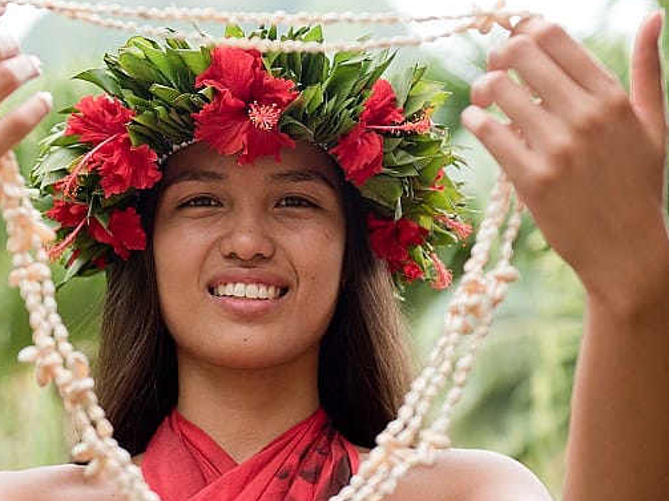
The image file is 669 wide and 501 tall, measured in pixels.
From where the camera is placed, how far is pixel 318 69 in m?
1.99

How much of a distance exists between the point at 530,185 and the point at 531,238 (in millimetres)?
3935

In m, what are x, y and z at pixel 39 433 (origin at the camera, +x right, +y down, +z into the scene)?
(-1.17, 0.73, 6.22)

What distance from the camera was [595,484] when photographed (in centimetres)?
149

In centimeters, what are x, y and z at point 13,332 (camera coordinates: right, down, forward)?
(-125, 32, 610)

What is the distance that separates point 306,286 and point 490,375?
34.2 ft

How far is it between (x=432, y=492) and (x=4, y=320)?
173 inches

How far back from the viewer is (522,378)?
13018mm

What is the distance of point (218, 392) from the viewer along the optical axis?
2020 mm

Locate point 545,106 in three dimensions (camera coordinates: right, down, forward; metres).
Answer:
(0.19, -0.13, 1.42)

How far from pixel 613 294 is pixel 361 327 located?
2.43 ft

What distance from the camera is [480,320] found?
165 cm

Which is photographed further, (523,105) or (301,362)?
(301,362)

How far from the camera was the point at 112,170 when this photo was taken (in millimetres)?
1941

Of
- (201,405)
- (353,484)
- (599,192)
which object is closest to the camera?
(599,192)

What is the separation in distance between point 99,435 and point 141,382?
41 centimetres

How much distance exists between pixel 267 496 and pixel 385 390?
0.92 ft

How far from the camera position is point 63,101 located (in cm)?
560

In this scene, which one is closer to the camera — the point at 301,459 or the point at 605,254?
the point at 605,254

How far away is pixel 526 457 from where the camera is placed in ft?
23.8

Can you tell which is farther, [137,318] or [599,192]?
[137,318]

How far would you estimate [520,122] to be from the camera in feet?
4.68

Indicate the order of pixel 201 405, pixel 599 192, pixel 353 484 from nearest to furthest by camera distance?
pixel 599 192 → pixel 353 484 → pixel 201 405
